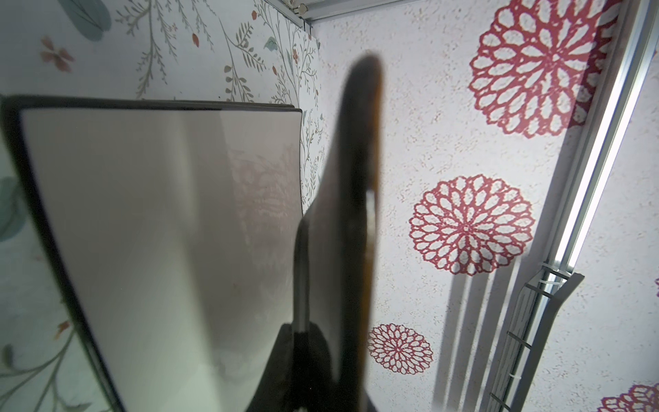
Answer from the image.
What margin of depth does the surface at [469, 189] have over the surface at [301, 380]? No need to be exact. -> 0.37 m
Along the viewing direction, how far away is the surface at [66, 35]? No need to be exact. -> 0.10 m
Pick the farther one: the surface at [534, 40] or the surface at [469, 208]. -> The surface at [469, 208]
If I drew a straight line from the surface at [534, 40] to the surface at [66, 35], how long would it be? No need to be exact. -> 0.52 m
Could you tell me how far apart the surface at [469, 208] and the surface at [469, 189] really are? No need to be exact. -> 0.04 m
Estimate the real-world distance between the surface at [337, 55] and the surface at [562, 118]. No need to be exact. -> 0.37 m
